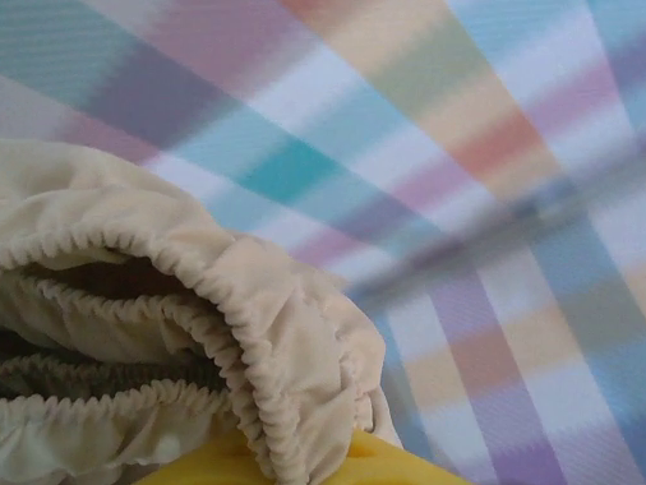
The depth of the pastel plaid backdrop at pixel x=507, y=149 is 61.5 cm.
The camera's distance to pixel x=98, y=24 comes out to 34.6 cm.
In this photo, of pixel x=8, y=254 and pixel x=549, y=42, the more distant one is pixel x=549, y=42.
Going straight from pixel x=8, y=254 to the pastel plaid backdrop at pixel x=507, y=149 covers 61.4 cm.
